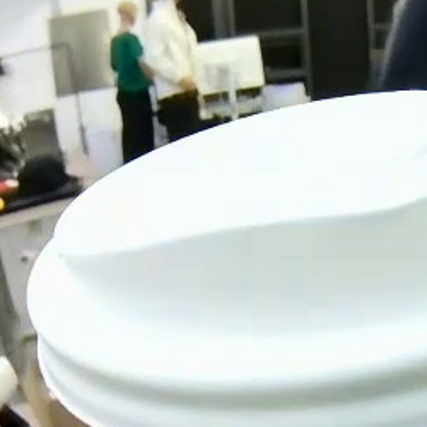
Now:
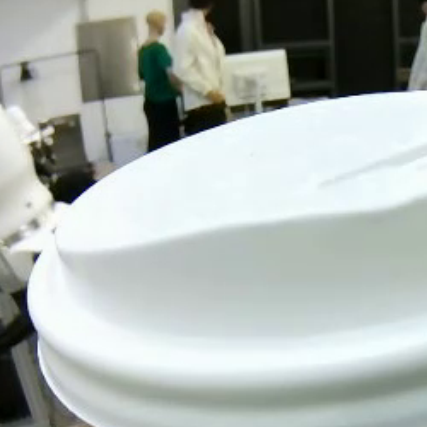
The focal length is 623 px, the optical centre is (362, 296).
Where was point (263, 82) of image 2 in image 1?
[237, 70]
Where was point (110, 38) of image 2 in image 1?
[82, 31]
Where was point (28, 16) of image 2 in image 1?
[0, 11]
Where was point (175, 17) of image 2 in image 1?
[146, 7]
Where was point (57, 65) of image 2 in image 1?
[30, 60]
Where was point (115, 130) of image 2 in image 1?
[89, 123]
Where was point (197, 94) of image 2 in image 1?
[169, 83]
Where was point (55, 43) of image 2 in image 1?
[28, 38]
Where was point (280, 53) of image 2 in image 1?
[253, 41]
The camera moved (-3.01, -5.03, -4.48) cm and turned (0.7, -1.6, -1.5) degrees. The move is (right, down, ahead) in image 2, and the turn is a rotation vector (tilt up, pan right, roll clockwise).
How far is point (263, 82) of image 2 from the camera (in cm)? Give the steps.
In image 1: (237, 70)
Lens distortion: too large to triangulate
Estimated depth ≈ 488.0 cm
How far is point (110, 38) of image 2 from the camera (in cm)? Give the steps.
In image 1: (82, 31)
Lens distortion: too large to triangulate
Estimated depth ≈ 543.7 cm
